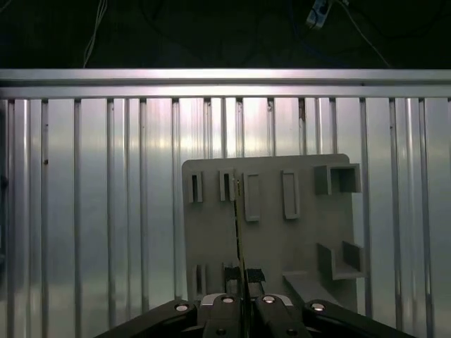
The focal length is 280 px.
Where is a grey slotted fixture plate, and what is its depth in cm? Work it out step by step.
Pixel: (294, 203)
Edge pixels: (185, 237), (353, 230)
Apparent span = √((353 - 185)² + (237 - 230)²) = 168 px
Actual span ≈ 20.4 cm
Distance from the camera = focal length · actual span / apparent span = 280 · 20.4 / 168 = 34.0 cm
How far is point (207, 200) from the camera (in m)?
0.333
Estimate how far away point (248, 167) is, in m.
0.336
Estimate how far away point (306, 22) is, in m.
1.185
